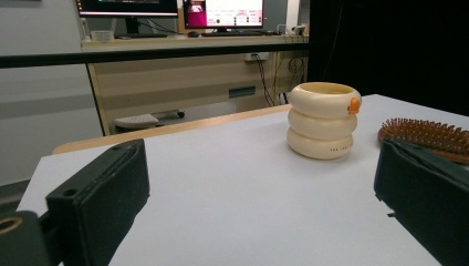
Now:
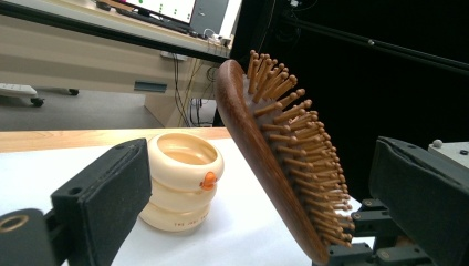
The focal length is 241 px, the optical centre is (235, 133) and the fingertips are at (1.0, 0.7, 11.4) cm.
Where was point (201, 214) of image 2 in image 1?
[350, 141]
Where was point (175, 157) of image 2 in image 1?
[320, 92]
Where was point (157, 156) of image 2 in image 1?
[305, 94]
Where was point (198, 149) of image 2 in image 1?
[334, 87]
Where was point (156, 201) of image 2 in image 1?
[309, 132]
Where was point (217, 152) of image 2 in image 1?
[350, 88]
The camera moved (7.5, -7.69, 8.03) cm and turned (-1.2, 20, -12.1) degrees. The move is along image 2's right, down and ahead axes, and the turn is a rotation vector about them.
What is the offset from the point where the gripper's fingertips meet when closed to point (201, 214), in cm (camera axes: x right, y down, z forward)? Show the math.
Same point in image 1: (350, 141)
Lens distortion: small
With the camera's turn undone = (350, 141) rotated by (1.2, -20, 12.1) degrees = (256, 149)
Shift in y = 149 − 214 = -65 px
Pixels from centre = 149 − 133 = 16 px
Depth = (focal length × move down − pixels from centre × move ahead) / shift = (241 × (-7.69) − 16 × 8.03) / (-65) = (-1853.29 − 128.48) / (-65) = -1981.77 / (-65) = 30.5 cm
Right of the camera = (x − centre x) × depth / focal length = (201 − 235) × 30.5 / 241 = -4.3 cm
Down from the camera = (y − centre y) × depth / focal length = (214 − 133) × 30.5 / 241 = 10.3 cm
From the fingertips = (right, down, depth) − fingertips = (-4.3, 10.3, 30.5) − (1.0, 0.7, 11.4) = (-5.3, 9.6, 19.1) cm
Is that point where the fingertips would close? no
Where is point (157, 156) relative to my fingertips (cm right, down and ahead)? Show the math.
Same point in image 1: (305, 94)
Lens distortion: small
With the camera's turn undone = (305, 94) rotated by (1.2, -20, 12.1) degrees = (226, 97)
Shift in x = 226 − 157 = 69 px
Pixels from centre = 226 − 235 = -9 px
Depth = (focal length × move right − pixels from centre × move ahead) / shift = (241 × 7.5 − (-9) × 8.03) / 69 = (1807.5 − (-72.27)) / 69 = 1879.77 / 69 = 27.2 cm
Right of the camera = (x − centre x) × depth / focal length = (157 − 235) × 27.2 / 241 = -8.8 cm
Down from the camera = (y − centre y) × depth / focal length = (156 − 133) × 27.2 / 241 = 2.6 cm
From the fingertips = (right, down, depth) − fingertips = (-8.8, 2.6, 27.2) − (1.0, 0.7, 11.4) = (-9.8, 1.9, 15.8) cm
Is that point where the fingertips would close? no
